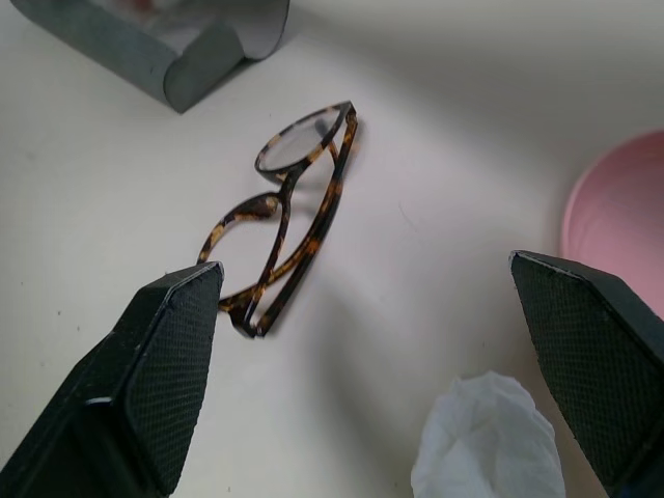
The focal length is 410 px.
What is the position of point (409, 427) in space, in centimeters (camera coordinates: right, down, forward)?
(2.8, 6.4, 14.4)

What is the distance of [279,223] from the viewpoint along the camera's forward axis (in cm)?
19.0

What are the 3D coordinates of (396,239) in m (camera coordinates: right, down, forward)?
(0.031, -0.003, 0.189)

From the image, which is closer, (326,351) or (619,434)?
(619,434)

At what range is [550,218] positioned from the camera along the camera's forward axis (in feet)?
0.641

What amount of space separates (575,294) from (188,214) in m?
0.163

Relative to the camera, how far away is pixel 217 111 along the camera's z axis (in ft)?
0.757

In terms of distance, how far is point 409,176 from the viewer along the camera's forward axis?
0.687 feet

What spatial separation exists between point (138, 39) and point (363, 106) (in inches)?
4.94

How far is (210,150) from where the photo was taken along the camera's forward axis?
21.4 centimetres

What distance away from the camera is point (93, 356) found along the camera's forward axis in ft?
0.199

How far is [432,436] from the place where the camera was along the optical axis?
13.1cm

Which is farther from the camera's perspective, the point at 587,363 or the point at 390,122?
the point at 390,122

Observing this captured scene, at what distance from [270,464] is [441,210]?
0.133 m

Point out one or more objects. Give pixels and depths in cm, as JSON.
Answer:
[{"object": "pink plate", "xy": [620, 223], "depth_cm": 18.6}]

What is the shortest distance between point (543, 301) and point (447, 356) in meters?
0.079

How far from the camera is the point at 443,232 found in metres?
0.191

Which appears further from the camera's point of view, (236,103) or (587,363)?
(236,103)
